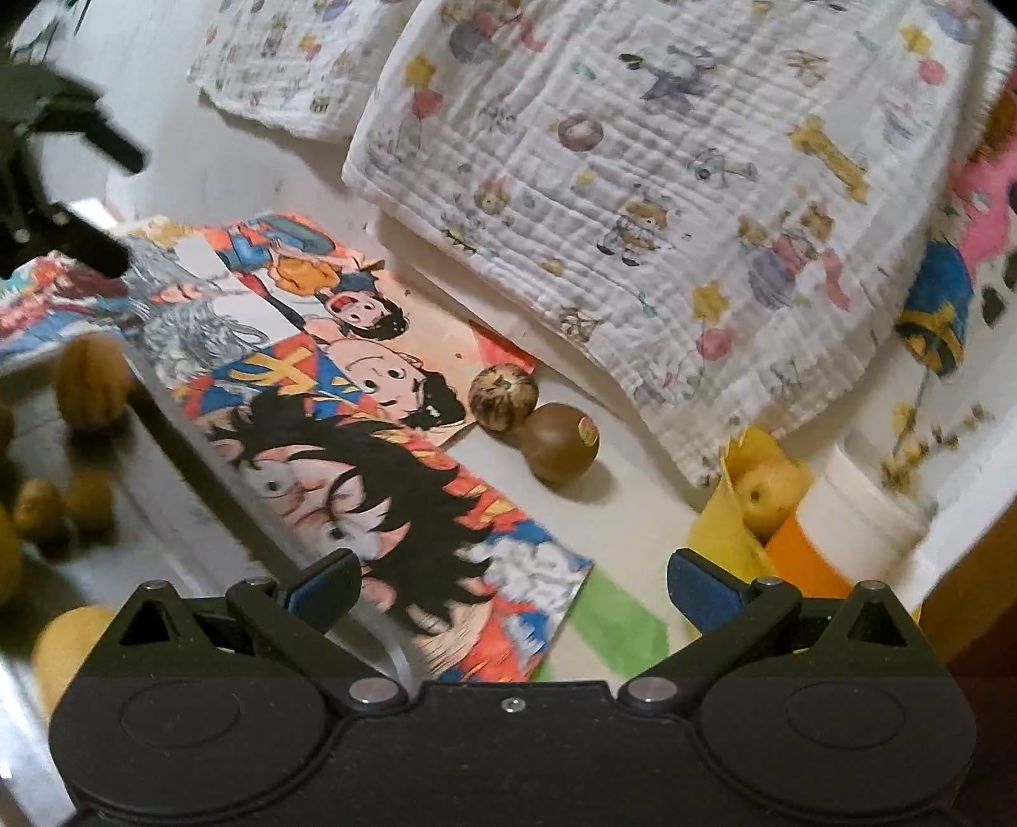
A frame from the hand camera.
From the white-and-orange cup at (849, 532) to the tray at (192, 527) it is 33.6 cm.
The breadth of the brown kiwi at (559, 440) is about 5.4 cm.
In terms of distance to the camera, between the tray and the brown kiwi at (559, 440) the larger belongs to the brown kiwi.
